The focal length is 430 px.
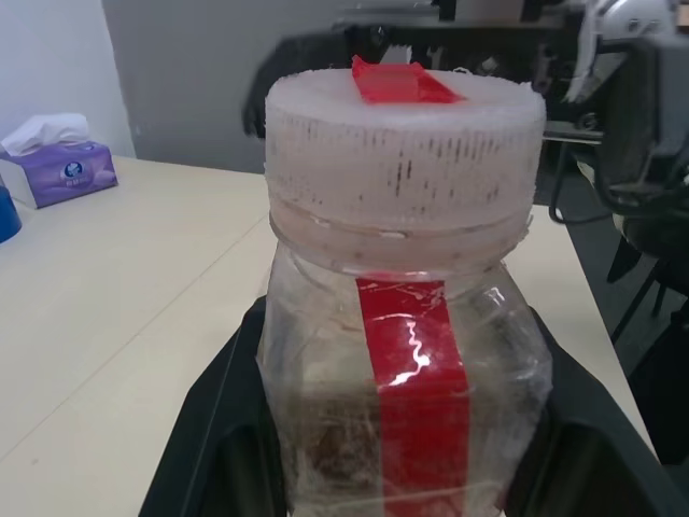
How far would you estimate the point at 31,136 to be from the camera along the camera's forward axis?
602mm

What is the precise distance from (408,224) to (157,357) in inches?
13.36

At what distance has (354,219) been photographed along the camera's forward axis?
0.057 metres

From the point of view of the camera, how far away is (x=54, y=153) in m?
0.599

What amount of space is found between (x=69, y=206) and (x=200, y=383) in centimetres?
66.2

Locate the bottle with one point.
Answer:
(403, 355)

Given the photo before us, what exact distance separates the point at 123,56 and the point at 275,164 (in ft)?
3.029

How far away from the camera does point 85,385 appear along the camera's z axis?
12.46 inches

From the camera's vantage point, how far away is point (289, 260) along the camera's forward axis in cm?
6.6

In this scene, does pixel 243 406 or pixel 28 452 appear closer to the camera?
pixel 243 406

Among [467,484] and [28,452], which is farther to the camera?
[28,452]

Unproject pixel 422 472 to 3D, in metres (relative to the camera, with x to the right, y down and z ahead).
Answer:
(0.011, 0.031, 0.061)

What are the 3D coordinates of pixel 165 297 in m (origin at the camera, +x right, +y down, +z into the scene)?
(-0.174, 0.038, 0.414)

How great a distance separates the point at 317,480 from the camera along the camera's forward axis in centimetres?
6.3

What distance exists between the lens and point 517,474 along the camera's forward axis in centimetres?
6.5

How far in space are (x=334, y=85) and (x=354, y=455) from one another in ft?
0.182

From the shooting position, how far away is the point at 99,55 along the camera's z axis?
77.3cm

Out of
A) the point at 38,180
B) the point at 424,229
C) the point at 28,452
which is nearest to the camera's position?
the point at 424,229
